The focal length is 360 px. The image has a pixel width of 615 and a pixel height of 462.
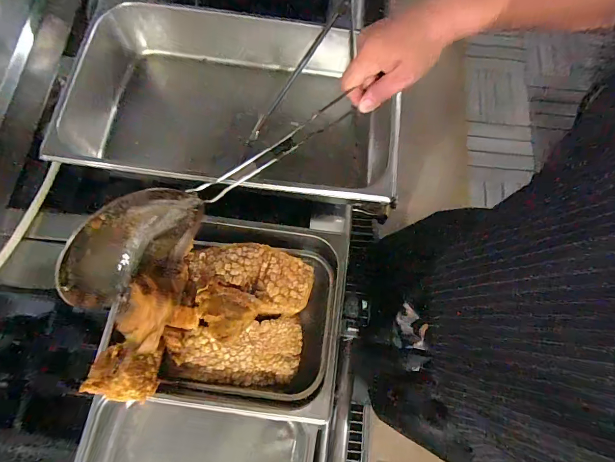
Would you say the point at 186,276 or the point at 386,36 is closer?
the point at 386,36

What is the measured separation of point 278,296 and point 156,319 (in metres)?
0.165

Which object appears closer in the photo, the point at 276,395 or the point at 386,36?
the point at 386,36

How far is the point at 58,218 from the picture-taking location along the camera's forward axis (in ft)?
2.205

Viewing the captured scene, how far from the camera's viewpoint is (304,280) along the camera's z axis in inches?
21.58

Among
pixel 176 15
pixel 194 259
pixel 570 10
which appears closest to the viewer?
pixel 570 10

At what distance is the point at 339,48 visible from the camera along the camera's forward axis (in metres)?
0.663

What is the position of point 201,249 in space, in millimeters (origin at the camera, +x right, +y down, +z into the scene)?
(-168, 30, 579)

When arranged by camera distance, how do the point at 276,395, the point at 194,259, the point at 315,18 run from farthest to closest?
the point at 315,18
the point at 194,259
the point at 276,395

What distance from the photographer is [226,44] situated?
683mm

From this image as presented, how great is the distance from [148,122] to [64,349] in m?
0.427

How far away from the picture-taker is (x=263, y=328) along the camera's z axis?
0.523 meters

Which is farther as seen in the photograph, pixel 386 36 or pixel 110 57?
pixel 110 57

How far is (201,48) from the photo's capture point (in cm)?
69.1

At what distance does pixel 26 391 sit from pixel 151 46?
0.639 m

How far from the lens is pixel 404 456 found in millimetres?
1244

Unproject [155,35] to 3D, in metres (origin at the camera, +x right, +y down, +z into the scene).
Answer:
(-0.278, -0.356, 0.671)

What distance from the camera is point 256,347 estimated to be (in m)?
0.515

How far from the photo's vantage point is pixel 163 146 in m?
0.674

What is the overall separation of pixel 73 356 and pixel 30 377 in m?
0.067

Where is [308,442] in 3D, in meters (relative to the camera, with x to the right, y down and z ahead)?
(0.002, 0.323, 0.553)

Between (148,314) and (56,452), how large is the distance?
13.60 inches

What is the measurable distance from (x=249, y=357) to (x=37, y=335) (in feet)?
1.327
